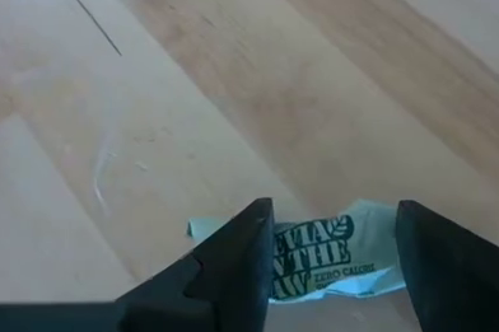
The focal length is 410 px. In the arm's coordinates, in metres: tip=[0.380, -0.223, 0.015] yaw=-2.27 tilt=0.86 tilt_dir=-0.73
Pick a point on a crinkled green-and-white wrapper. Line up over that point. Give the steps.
Crinkled green-and-white wrapper: pixel (336, 258)
Going straight down, the gripper lands at: (336, 218)
Offset right in the image ≈ -0.001 m
Offset up in the image ≈ -0.011 m
Image right, in the arm's axes = (cos(yaw), sin(yaw)) = (cos(-2.27), sin(-2.27)) = (-0.644, -0.765)
Image up, in the arm's axes = (-sin(yaw), cos(yaw)) = (0.765, -0.644)
Move = offset right × image right + offset up × image up = -0.001 × (-0.644, -0.765) + (-0.011) × (0.765, -0.644) = (-0.008, 0.008) m
New position = tip + move = (0.380, -0.223) + (-0.008, 0.008) = (0.372, -0.215) m
Distance to move = √((-0.008)² + 0.008²) = 0.011 m
Lined up to begin with (within 0.02 m)? 0.011 < 0.02, so yes
